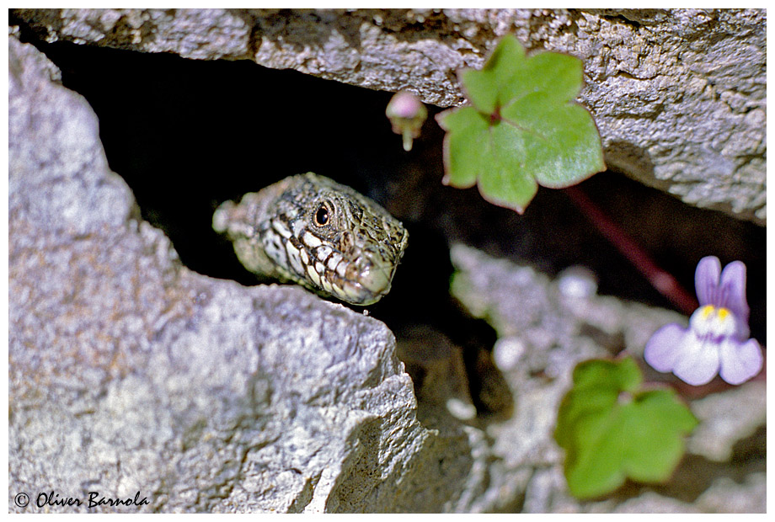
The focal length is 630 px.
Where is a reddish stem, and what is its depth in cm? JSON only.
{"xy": [634, 253], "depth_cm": 7.8}
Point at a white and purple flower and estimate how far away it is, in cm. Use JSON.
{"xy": [711, 332], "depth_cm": 6.6}
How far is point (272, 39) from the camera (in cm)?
5.4
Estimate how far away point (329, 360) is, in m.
0.05
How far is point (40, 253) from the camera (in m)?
0.05
